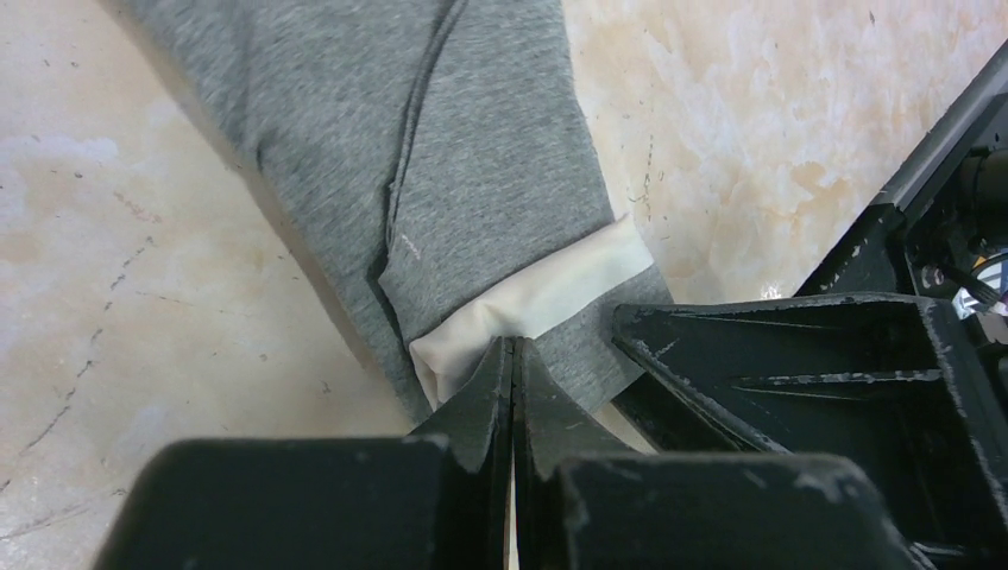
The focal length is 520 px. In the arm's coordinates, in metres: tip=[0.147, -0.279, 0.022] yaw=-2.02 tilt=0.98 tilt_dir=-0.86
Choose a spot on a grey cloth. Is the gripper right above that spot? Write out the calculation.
Grey cloth: at (394, 103)
Where the gripper would land: (489, 346)
Offset right in the picture ≈ -0.033 m
Offset up in the picture ≈ 0.068 m
Picture right, in the arm's axes = (cos(yaw), sin(yaw)) = (cos(-2.02), sin(-2.02)) = (-0.434, -0.901)
Picture up, in the arm's axes = (-sin(yaw), cos(yaw)) = (0.901, -0.434)
Move = offset right × picture right + offset up × picture up = -0.033 × (-0.434, -0.901) + 0.068 × (0.901, -0.434) = (0.076, 0.000) m
New position = tip + move = (0.147, -0.279) + (0.076, 0.000) = (0.223, -0.279) m
Distance to move = √(0.076² + 0.000²) = 0.076 m
Lined up (within 0.02 m)? 0.076 ≥ 0.02, so no
